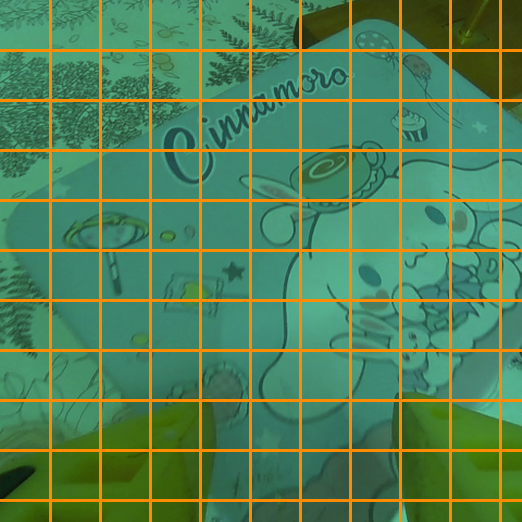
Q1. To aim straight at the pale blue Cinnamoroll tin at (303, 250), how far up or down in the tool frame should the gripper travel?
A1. up by 0.020m

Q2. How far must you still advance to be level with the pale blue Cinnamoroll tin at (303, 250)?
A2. 0.046m

